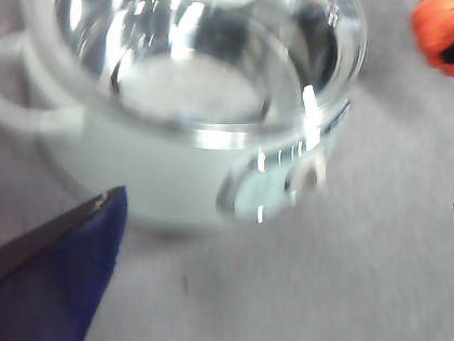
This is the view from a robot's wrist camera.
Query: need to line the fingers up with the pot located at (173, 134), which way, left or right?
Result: For the pot located at (173, 134), it's left.
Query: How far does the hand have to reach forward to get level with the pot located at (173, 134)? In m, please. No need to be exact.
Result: It's 0.15m.
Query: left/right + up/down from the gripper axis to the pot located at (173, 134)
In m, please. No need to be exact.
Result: Move 0.07m left and 0.05m down.
